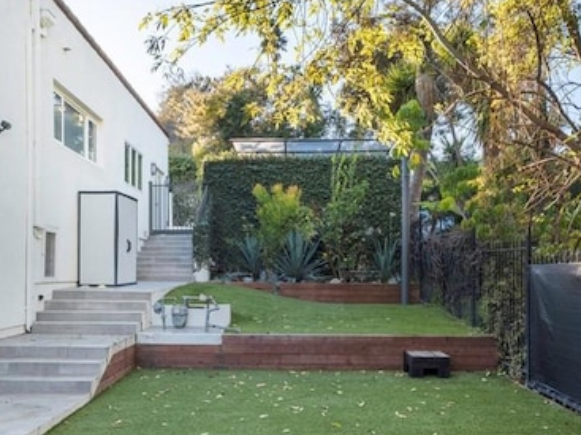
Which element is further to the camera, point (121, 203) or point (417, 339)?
point (121, 203)

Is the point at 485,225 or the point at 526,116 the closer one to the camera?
the point at 526,116

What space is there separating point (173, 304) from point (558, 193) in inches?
230

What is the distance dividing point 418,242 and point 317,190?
2930 mm

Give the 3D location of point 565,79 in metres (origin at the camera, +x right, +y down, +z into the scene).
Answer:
(3.51, -1.75, 7.70)

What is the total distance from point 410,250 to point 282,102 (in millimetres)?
7982

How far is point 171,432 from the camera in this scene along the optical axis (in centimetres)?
500

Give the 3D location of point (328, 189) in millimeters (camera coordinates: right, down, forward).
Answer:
(956, -720, 14964)

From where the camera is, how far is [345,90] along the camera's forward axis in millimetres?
7914

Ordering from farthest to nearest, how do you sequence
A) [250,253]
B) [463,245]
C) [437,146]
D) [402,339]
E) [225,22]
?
[437,146]
[250,253]
[463,245]
[402,339]
[225,22]

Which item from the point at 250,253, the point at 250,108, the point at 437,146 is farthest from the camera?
the point at 437,146

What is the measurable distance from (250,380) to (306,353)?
1.05 meters

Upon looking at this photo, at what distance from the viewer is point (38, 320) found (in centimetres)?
837

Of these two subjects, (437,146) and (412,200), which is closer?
(412,200)

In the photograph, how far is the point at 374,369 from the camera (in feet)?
26.0

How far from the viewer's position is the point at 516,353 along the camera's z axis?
24.9 ft

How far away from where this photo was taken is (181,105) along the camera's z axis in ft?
111

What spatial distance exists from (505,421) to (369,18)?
15.0ft

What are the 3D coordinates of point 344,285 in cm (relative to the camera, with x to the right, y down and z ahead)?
(119, 154, 1307)

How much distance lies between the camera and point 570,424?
18.2 feet

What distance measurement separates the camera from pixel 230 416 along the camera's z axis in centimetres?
555

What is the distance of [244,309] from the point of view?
10.0 metres

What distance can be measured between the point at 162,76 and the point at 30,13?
4.12 metres
